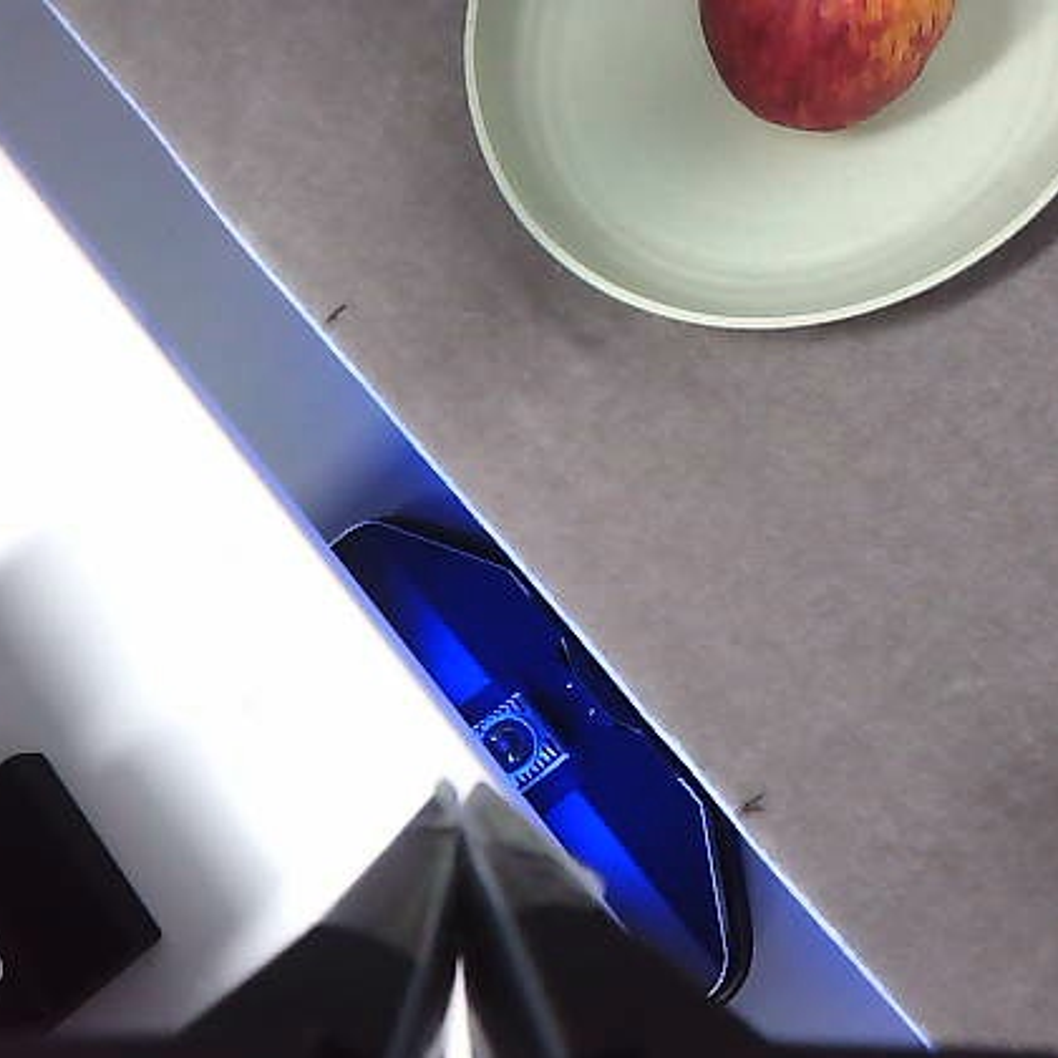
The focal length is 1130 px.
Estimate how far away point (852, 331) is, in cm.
35.9
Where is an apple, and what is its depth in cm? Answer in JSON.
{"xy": [814, 64], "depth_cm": 31.8}
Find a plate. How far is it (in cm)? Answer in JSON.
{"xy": [714, 215], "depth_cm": 37.3}
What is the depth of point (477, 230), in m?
0.394
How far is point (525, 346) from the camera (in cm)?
38.6
